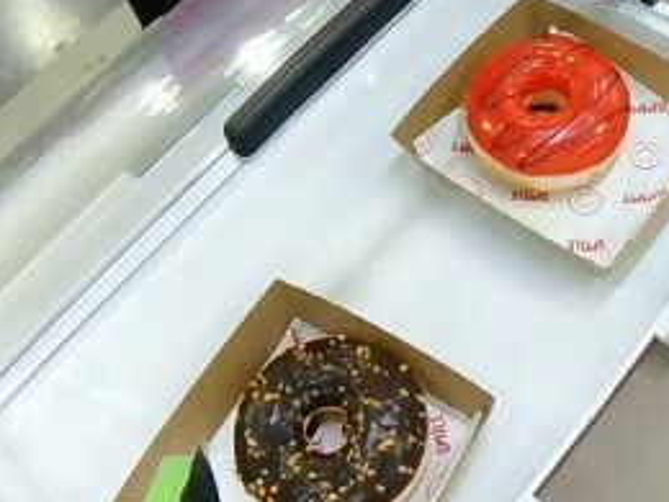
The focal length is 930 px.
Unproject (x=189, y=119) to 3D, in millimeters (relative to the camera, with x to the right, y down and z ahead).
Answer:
(-54, -48, 339)

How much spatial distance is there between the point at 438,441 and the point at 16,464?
8.94 inches

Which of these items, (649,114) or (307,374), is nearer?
(307,374)

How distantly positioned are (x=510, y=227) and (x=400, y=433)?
137 millimetres

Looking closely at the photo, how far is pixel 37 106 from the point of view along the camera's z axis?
6.106ft

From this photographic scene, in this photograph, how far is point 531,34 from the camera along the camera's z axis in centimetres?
53.2

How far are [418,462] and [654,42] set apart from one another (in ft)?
0.907

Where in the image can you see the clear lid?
(91,235)

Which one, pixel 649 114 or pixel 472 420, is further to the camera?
pixel 649 114

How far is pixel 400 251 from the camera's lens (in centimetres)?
49.7

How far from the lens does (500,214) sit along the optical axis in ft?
1.571

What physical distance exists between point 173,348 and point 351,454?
0.128m

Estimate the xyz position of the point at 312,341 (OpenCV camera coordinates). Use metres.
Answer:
(-0.012, 0.046, 0.473)

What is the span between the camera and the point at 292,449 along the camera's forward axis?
429 mm

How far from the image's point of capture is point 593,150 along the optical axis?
18.62 inches

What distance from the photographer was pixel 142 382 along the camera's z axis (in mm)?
493

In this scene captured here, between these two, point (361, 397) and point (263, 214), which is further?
point (263, 214)

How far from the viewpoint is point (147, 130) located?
34.6 cm
